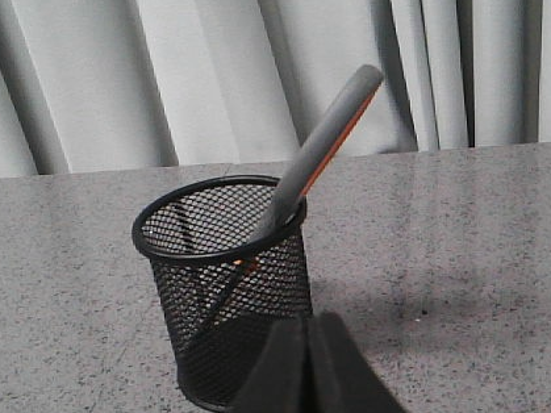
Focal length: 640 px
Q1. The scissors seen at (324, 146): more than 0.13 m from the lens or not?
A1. yes

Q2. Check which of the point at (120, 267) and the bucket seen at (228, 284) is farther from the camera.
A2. the point at (120, 267)

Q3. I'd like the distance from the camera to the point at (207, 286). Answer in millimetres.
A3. 297 mm

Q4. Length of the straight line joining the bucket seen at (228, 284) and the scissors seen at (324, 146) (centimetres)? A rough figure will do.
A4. 8 cm

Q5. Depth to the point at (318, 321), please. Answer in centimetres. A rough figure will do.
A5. 11 cm

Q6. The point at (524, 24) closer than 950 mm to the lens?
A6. yes

